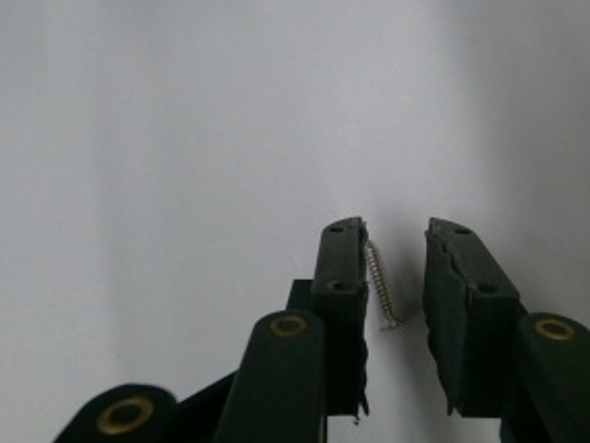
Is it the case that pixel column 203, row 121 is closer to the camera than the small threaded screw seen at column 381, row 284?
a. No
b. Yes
a.
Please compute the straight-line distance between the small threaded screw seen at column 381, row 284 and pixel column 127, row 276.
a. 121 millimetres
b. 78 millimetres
b.
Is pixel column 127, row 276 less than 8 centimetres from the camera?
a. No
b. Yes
a.
